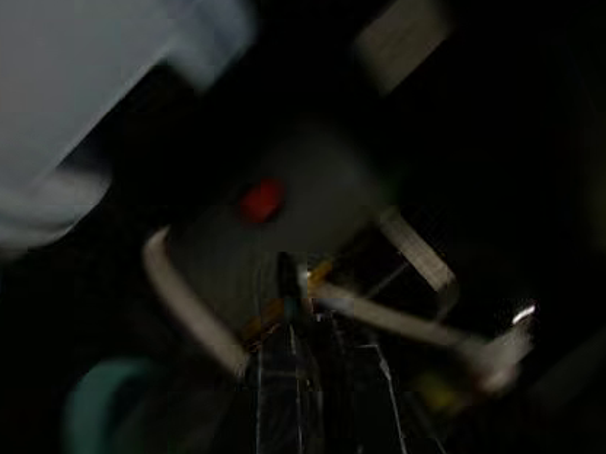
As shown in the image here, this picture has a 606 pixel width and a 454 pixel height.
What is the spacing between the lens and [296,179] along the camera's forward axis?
499mm

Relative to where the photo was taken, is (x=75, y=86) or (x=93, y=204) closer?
(x=75, y=86)

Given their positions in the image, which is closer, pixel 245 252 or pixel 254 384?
pixel 254 384

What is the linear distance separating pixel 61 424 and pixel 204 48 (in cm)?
22.9

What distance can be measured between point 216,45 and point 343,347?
17.4cm

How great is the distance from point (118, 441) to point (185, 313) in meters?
0.175

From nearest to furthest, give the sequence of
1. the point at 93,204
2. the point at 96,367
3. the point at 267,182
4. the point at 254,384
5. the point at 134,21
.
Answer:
the point at 254,384
the point at 134,21
the point at 93,204
the point at 96,367
the point at 267,182

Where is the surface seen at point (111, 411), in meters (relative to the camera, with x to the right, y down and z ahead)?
(-0.119, 0.114, 0.352)

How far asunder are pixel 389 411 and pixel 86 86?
16.5cm

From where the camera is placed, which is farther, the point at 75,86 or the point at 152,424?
the point at 152,424

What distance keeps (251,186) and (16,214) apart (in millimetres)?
295

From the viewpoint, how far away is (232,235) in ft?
1.663

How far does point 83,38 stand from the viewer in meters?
0.190

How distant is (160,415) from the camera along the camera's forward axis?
32.2 centimetres

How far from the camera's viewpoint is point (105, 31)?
19.3 centimetres

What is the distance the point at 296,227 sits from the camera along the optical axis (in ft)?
1.660

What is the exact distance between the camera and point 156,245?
0.525 metres

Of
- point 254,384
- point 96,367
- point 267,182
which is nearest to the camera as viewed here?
point 254,384

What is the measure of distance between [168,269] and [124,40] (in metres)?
0.332

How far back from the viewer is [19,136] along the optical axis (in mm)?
198

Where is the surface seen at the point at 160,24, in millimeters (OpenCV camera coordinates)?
(-49, -69, 203)

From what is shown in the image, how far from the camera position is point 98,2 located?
0.611 ft

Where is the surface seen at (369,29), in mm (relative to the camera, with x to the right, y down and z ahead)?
(59, -182, 564)
